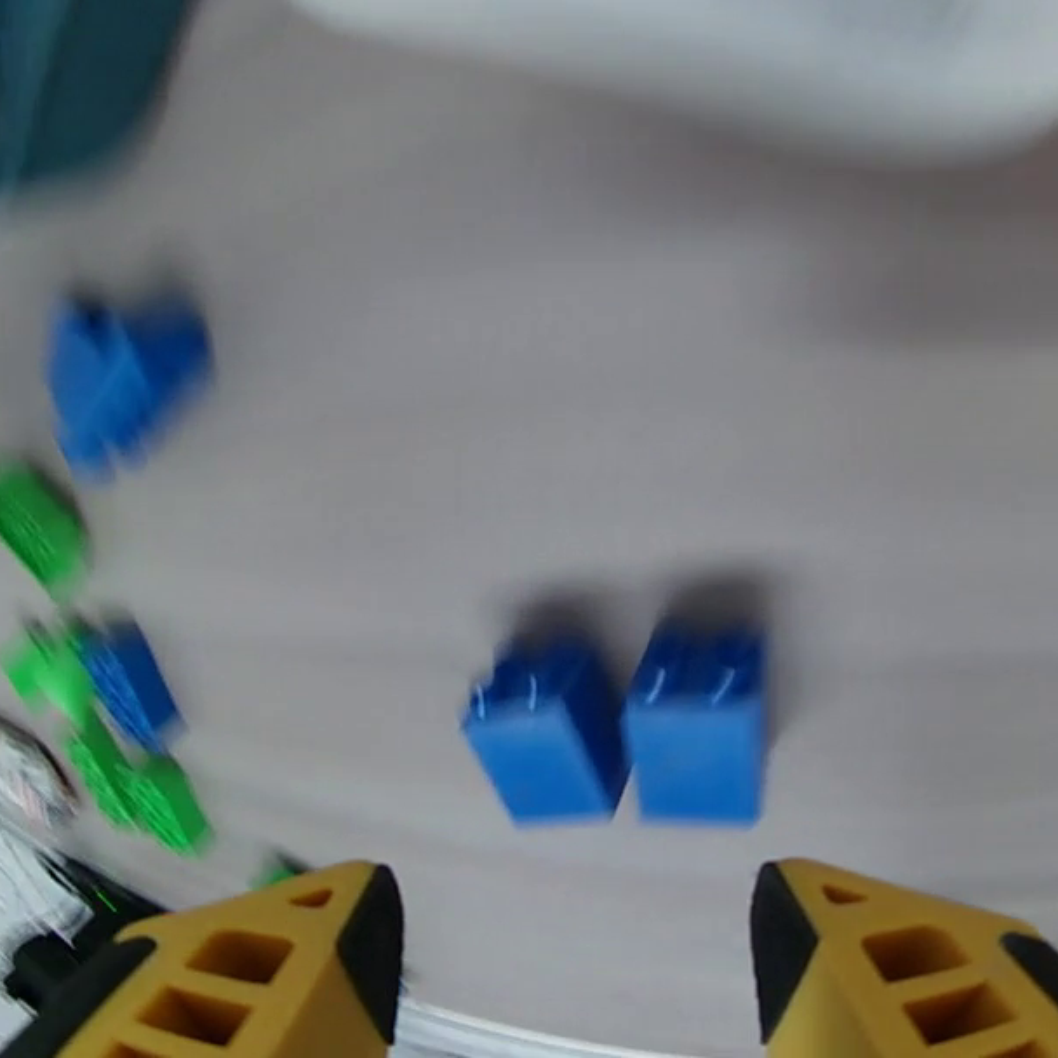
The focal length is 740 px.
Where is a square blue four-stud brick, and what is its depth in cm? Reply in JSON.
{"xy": [542, 729], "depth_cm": 17.6}
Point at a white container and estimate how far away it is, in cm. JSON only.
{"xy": [895, 79], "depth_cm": 12.2}
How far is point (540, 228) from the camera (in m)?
0.161
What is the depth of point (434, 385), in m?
0.185
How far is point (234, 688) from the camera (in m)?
0.262
